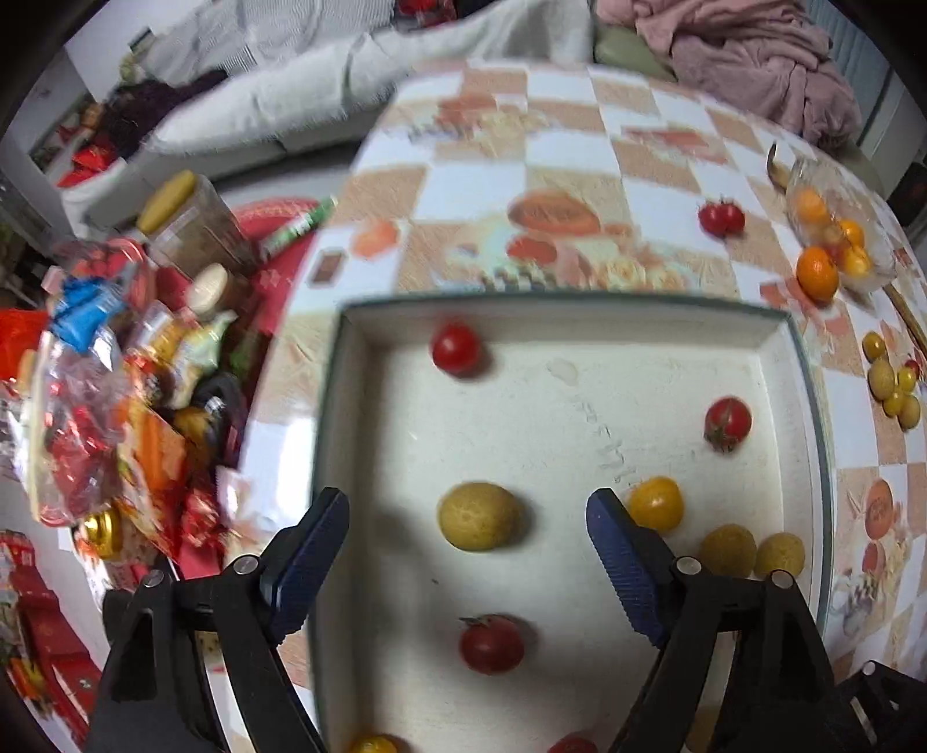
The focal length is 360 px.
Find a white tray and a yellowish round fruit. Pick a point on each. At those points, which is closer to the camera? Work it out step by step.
White tray: pixel (597, 390), depth ≈ 14.4 cm
Yellowish round fruit: pixel (478, 516), depth ≈ 11.1 cm
Depths: 11.1 < 14.4
Closer: yellowish round fruit
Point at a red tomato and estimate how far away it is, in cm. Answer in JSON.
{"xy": [491, 642], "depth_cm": 9.8}
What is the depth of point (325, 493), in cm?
10.3
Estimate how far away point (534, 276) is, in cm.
16.8
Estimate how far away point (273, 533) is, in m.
0.139
